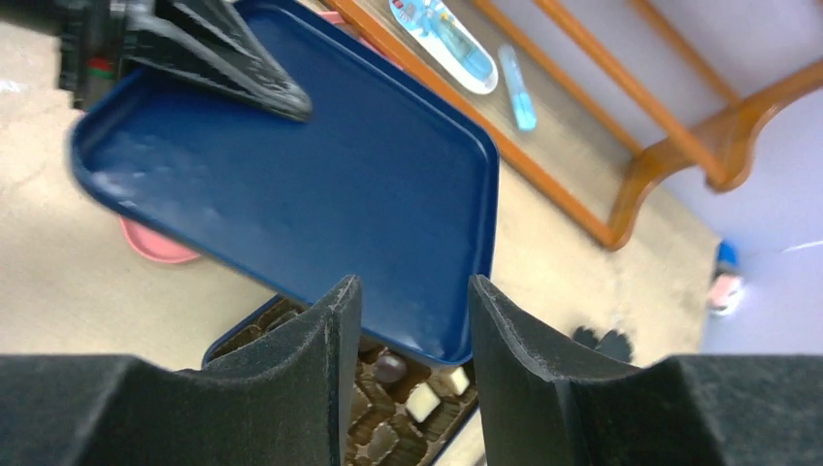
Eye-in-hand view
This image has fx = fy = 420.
- The gripper tips — how far from the blue lid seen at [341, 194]? Use inches. Just the number.
= 3.2
